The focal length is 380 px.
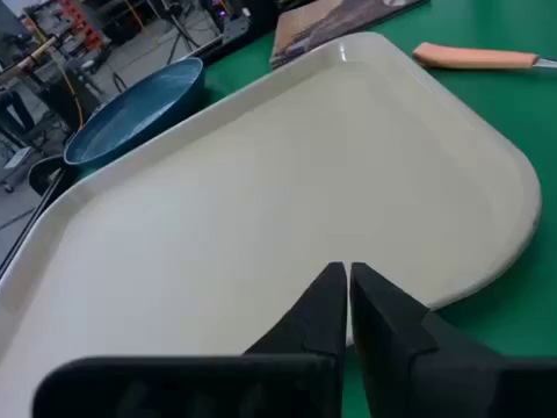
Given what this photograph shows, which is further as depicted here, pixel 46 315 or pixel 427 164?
pixel 46 315

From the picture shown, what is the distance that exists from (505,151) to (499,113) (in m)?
0.059

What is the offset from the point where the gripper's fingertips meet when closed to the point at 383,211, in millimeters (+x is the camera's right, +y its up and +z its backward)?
(41, 18, -106)

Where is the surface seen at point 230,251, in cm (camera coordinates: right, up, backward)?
(-3.2, -2.9, -25.7)

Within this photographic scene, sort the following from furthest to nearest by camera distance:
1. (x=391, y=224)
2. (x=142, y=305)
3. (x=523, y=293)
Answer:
(x=142, y=305), (x=391, y=224), (x=523, y=293)

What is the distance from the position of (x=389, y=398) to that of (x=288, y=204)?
0.195 m

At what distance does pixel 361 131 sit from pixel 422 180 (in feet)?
0.234

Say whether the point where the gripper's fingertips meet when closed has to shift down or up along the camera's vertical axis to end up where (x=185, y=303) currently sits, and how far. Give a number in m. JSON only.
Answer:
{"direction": "down", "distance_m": 0.042}

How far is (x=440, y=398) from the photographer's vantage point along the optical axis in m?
0.046

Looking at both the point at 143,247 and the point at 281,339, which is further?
the point at 143,247

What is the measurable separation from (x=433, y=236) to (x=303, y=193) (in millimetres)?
97

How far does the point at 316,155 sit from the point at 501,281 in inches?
6.10

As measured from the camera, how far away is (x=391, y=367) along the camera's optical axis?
0.064 metres

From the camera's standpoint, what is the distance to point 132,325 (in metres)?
0.264

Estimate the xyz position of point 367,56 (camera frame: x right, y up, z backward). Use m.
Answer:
(0.080, 0.137, -0.332)

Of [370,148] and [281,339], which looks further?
[370,148]

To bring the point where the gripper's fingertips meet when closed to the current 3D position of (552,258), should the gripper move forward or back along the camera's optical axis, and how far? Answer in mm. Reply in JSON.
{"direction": "forward", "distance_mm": 45}

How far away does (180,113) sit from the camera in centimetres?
47.4

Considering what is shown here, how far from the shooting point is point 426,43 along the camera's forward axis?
298 mm

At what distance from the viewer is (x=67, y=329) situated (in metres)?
0.299

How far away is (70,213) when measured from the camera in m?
0.419

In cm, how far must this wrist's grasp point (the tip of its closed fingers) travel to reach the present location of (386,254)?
9.5

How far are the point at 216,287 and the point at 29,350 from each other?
175mm

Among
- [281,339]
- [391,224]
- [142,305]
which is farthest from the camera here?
[142,305]

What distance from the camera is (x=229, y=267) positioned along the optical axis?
0.814 feet

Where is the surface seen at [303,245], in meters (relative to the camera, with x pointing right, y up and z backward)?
(0.016, -0.022, -0.228)

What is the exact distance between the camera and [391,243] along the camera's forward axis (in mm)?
198
